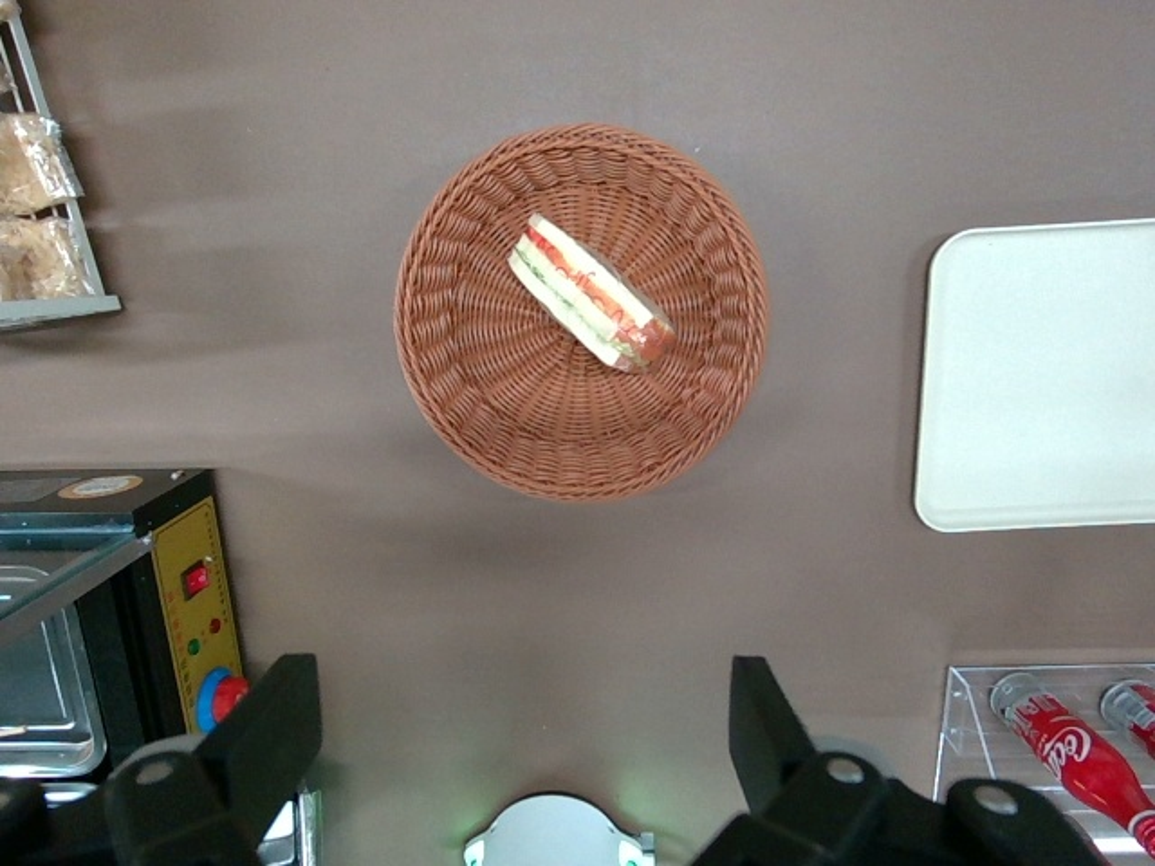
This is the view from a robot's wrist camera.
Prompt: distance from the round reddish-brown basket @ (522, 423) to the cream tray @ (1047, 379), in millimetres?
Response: 460 millimetres

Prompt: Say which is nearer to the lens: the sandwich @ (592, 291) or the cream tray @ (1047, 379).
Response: The sandwich

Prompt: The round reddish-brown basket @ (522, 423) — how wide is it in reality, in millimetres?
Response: 291 millimetres

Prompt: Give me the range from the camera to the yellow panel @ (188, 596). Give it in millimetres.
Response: 602 millimetres

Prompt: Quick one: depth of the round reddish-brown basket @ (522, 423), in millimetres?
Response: 614 millimetres

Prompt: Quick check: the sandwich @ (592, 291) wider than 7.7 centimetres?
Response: No

